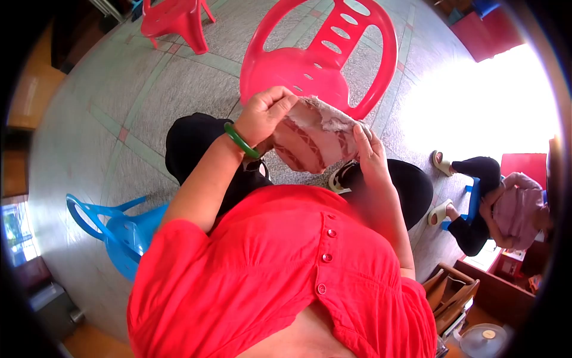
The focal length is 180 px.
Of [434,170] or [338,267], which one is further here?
[434,170]

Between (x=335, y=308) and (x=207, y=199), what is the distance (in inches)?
9.70

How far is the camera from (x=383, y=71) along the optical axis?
389 mm

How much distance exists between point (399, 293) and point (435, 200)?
43.09 inches

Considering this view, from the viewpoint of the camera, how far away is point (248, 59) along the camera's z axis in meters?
0.52

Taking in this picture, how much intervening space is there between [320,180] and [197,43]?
91.5 centimetres

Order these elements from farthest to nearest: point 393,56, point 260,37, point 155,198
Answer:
point 155,198
point 260,37
point 393,56

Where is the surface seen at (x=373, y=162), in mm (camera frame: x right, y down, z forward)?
(165, -30, 296)

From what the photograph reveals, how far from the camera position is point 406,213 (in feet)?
1.38

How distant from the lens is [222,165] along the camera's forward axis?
28.0 centimetres

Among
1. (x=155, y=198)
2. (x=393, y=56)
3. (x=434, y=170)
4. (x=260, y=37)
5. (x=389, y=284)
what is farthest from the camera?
(x=434, y=170)

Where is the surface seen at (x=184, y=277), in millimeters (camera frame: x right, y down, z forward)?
(-101, 103, 154)

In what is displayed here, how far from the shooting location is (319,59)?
534mm

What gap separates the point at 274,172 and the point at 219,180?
1.680ft

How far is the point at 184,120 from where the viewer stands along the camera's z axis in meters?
0.38

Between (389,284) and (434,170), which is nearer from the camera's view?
(389,284)

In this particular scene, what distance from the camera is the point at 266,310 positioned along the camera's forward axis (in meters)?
0.14

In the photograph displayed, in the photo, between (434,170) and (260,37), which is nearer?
(260,37)

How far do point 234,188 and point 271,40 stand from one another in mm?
816

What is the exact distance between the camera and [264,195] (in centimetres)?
34.0

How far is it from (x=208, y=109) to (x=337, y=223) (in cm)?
76.5

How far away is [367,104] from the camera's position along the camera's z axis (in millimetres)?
472

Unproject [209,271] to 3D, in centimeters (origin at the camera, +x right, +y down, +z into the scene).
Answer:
(-7.6, 9.8, 16.7)
